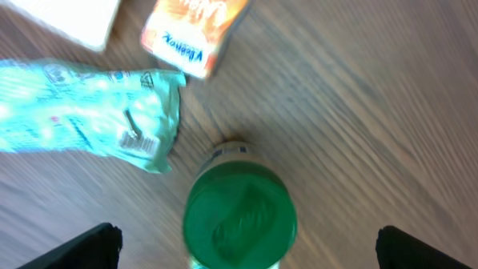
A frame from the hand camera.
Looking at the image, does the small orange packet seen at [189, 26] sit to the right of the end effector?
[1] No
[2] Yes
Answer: 1
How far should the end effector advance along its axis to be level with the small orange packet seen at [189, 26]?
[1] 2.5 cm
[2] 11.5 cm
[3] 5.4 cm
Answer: 2
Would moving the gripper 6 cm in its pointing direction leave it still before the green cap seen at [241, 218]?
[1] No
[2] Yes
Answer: 1
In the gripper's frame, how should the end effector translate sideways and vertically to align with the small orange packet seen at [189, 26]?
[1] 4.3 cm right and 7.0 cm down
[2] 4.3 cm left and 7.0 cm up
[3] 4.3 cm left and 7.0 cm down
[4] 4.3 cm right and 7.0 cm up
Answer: 2
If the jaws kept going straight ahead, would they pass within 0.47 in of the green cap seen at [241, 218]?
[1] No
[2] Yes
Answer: 1
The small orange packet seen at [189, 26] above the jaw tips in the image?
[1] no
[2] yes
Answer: 2
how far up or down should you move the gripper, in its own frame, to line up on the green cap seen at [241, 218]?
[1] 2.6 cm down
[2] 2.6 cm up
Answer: 1
